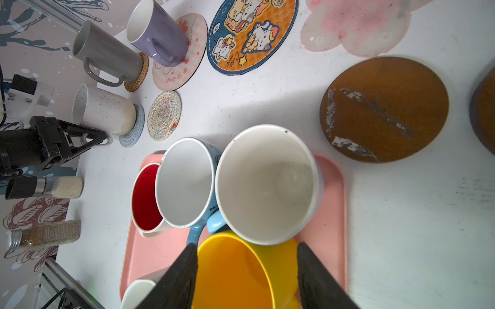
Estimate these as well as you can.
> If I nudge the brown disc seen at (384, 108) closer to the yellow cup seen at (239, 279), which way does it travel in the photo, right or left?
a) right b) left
b
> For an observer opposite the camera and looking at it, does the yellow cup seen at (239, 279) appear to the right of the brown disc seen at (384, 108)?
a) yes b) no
a
